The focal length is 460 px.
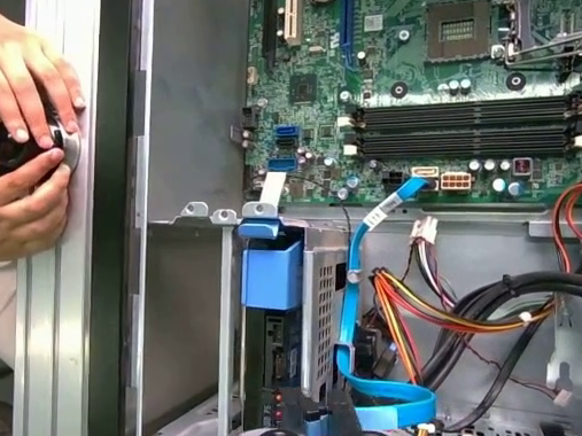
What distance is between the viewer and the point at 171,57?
0.284m

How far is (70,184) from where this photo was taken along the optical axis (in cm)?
44.8

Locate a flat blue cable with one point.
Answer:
(405, 392)

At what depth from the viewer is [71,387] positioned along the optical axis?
438 millimetres

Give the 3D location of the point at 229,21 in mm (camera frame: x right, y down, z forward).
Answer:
(-47, -150, 350)

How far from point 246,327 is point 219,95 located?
0.191 metres

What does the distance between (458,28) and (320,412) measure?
0.915 ft

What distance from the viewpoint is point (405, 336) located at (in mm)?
267

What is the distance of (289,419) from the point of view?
0.137 m

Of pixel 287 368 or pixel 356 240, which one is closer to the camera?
pixel 287 368

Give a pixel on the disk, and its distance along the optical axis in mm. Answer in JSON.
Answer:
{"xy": [269, 356], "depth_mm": 208}

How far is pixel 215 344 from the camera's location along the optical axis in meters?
0.329

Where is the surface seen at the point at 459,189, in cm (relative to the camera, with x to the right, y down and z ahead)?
(11.3, -1.9, 30.7)

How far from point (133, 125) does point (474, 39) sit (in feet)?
0.767

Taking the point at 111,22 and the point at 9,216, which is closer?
the point at 111,22

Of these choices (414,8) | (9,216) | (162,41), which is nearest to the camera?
(162,41)

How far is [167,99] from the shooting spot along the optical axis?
279 mm

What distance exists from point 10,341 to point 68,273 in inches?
19.32

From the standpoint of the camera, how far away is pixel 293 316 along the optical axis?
21.0 centimetres
